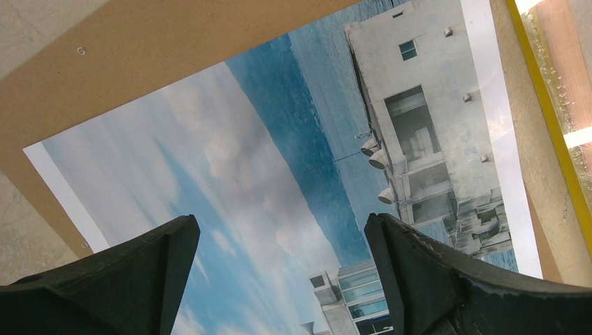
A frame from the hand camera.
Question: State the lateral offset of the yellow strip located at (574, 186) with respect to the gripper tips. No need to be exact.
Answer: right 186 millimeters

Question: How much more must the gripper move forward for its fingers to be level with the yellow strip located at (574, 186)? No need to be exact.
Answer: about 41 millimeters

